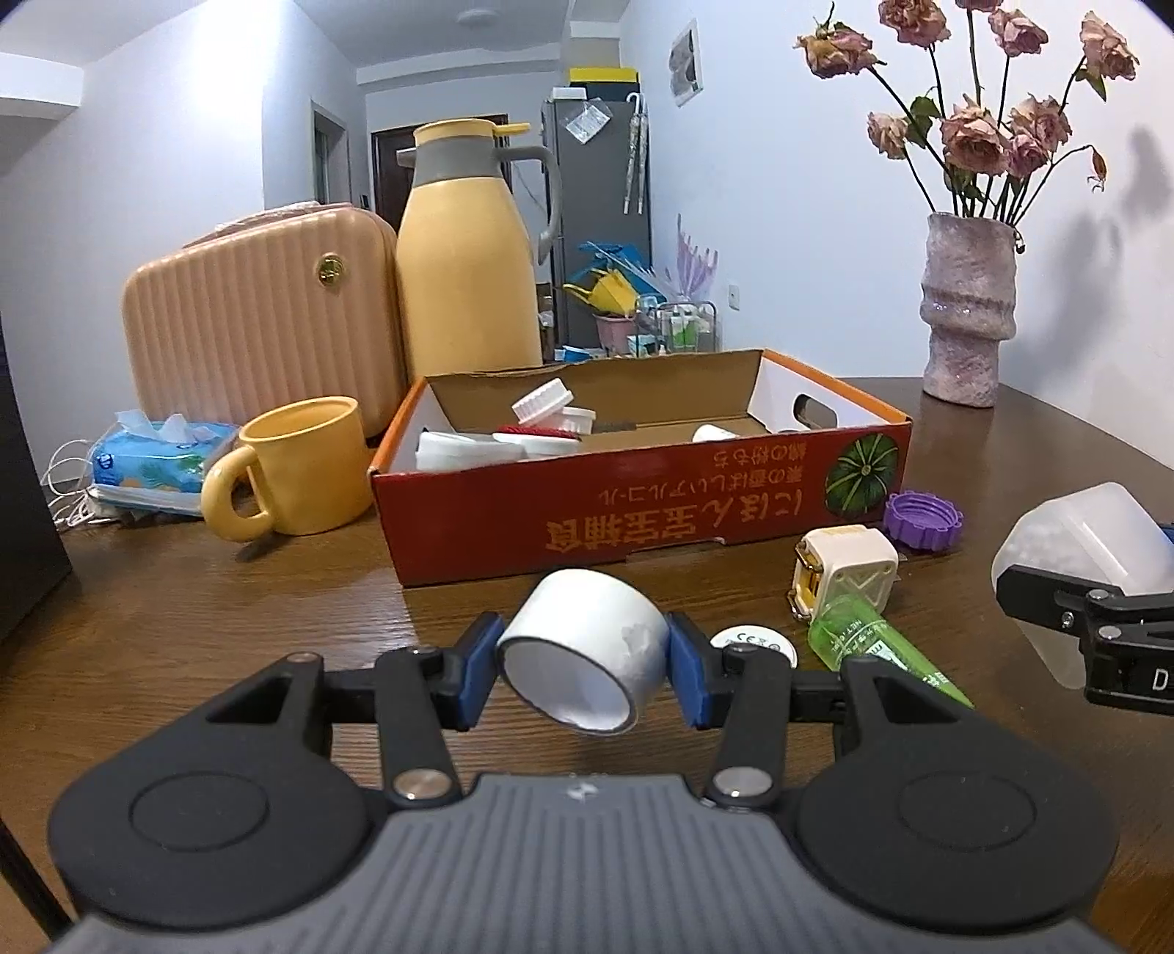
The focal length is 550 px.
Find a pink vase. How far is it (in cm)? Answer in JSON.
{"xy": [968, 309], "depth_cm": 51.4}
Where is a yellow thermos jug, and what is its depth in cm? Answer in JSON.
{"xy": [469, 257], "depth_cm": 46.0}
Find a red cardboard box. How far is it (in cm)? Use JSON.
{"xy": [638, 505], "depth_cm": 29.5}
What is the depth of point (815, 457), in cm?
30.0
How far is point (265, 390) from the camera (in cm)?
46.5
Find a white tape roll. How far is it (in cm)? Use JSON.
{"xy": [587, 646], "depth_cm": 12.2}
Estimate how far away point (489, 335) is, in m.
0.49
